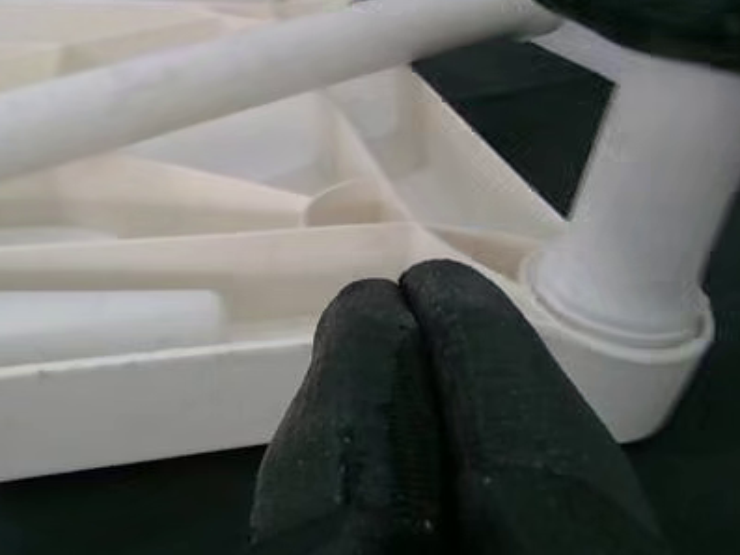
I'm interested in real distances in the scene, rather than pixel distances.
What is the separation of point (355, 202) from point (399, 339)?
0.164 m

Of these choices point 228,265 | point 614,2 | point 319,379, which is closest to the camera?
point 319,379

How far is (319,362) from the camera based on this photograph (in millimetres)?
77

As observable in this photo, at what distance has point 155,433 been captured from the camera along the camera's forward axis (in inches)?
7.48

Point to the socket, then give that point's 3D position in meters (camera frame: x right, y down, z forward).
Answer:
[634,386], at (0.073, 0.030, 0.213)

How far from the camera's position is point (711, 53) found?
161mm

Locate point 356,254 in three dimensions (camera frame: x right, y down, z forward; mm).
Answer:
(-4, -7, 222)

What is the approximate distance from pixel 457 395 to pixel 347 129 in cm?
23.7

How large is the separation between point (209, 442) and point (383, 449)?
140mm

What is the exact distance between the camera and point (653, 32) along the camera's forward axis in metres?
0.161

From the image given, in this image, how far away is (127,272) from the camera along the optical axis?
20.7 cm

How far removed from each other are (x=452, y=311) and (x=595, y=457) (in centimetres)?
2.3

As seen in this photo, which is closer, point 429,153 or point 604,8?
point 604,8

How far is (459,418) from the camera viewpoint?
68 millimetres

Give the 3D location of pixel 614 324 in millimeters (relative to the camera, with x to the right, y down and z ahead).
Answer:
(66, 13, 206)

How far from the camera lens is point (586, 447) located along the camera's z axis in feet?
0.209

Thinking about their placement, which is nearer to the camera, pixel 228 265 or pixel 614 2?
pixel 614 2

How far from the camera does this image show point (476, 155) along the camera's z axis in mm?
276
